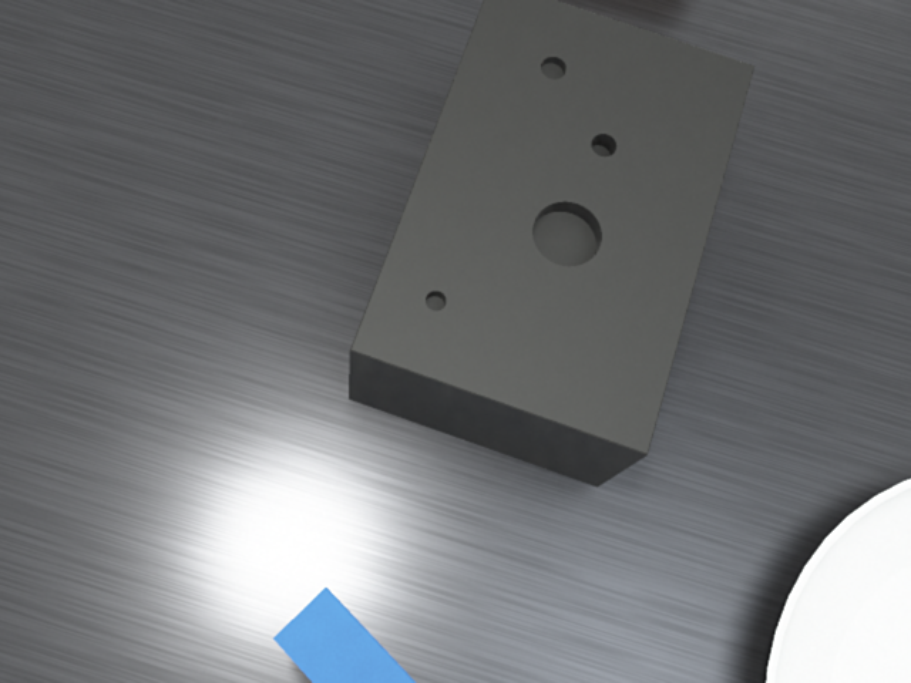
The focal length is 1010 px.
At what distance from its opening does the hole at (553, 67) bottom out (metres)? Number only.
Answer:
0.005
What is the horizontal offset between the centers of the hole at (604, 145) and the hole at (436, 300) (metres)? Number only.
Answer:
0.096
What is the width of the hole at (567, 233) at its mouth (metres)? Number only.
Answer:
0.027
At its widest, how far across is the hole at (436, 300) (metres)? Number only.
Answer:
0.008
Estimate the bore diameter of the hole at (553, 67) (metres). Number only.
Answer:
0.011
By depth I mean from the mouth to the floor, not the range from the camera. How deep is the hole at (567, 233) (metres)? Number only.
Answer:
0.010
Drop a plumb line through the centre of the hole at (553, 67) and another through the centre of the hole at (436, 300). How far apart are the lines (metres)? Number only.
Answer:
0.113
